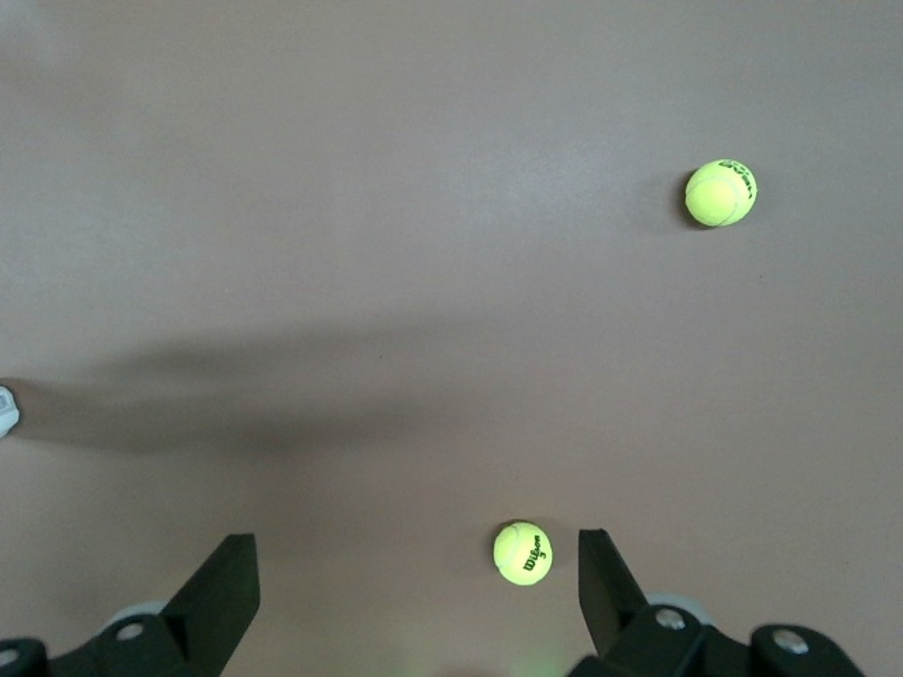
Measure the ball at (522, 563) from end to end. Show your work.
Real span: about 7.0 cm
Edges: (522, 522), (522, 586)
Span in pixels = 586 - 522 = 64 px
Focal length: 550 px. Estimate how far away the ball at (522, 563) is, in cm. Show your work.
Distance from the camera = focal length * real span / span in pixels = 550 * 7.0 / 64 = 60.2 cm
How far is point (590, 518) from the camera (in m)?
0.665
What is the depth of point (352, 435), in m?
0.651
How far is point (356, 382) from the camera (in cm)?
64.0
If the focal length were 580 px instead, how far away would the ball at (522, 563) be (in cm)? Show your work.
Distance from the camera = focal length * real span / span in pixels = 580 * 7.0 / 64 = 63.4 cm
